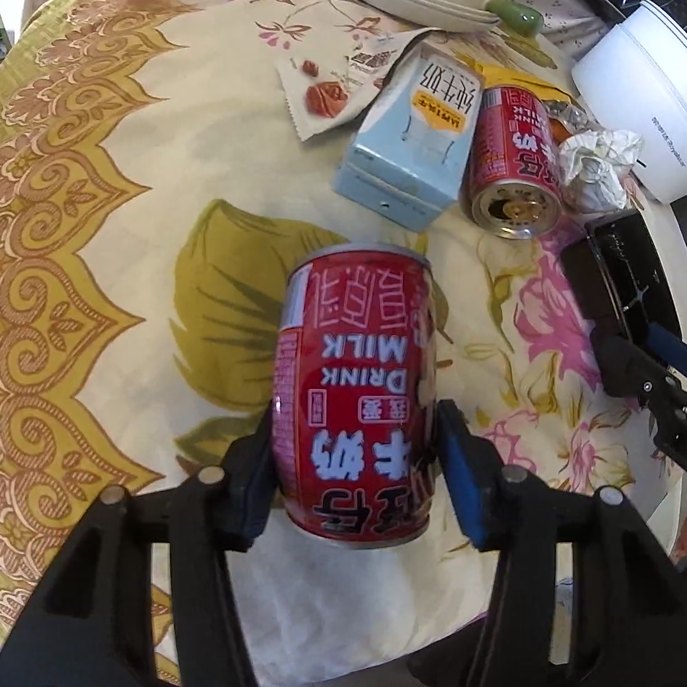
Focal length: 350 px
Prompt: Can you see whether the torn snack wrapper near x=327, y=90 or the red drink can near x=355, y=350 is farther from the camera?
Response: the torn snack wrapper

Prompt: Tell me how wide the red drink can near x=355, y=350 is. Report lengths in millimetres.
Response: 45mm

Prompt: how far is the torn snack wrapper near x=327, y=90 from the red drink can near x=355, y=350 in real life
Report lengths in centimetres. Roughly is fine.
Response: 15cm

